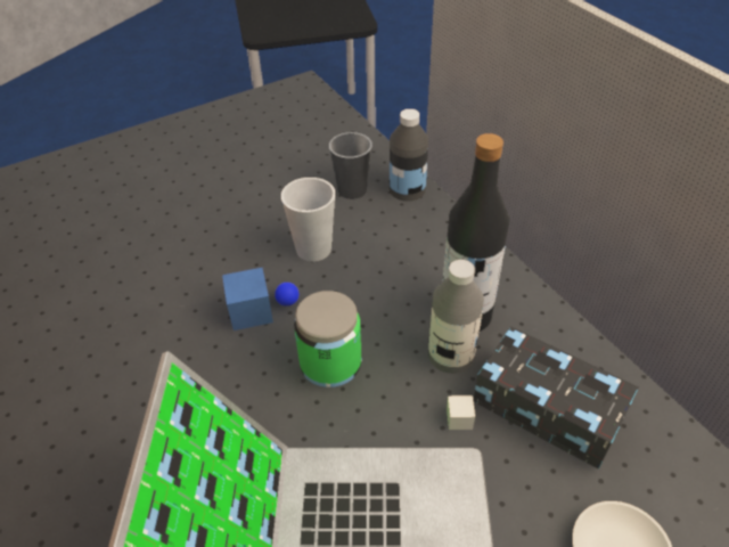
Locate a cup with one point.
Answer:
(352, 166)

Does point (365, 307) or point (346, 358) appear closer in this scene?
point (346, 358)

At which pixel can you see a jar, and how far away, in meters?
(328, 339), 0.811 meters

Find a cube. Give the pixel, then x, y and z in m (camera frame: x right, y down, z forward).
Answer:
[460,413], at (0.119, 0.173, 0.820)

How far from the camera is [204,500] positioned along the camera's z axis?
0.649m

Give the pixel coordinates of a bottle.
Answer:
(456, 319)

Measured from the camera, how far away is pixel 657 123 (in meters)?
1.125

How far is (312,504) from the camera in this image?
760mm

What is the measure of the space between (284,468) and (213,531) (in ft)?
0.507

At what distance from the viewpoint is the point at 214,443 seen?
2.268ft

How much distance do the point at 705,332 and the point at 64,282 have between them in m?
1.109

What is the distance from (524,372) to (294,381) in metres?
0.302

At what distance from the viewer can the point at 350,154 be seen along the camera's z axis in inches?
45.37

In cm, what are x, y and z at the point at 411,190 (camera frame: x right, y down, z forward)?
(8.1, -14.1, 113.3)

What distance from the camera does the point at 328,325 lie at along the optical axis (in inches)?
32.29

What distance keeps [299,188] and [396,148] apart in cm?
18.0

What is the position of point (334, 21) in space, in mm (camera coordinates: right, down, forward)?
(-99, -824, 2167)

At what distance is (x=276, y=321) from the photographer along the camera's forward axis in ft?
3.171

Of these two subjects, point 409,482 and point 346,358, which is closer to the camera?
point 409,482

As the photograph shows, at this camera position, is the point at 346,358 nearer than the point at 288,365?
Yes

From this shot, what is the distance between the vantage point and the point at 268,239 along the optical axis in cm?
108.8
